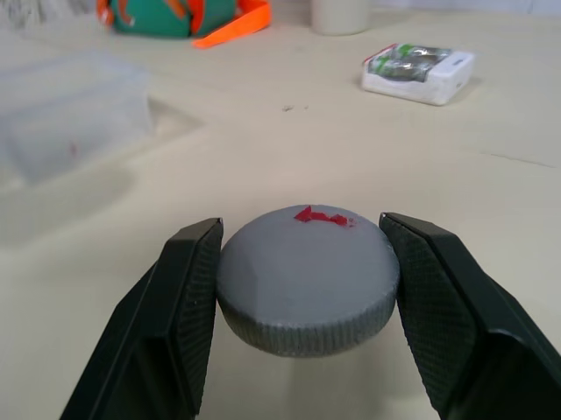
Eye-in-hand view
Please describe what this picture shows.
A gripper with two black fingers holds a grey, round, lid-like object with a red mark above a pale surface, with a clear plastic container, a white battery-holding device and other items in the background.
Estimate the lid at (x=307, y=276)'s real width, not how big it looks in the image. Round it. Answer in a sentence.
The width of the lid at (x=307, y=276) is 4 cm.
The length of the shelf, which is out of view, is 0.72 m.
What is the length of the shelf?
The shelf is 0.72 m long.
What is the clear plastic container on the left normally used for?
Holding or storing items
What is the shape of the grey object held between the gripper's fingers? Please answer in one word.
Round
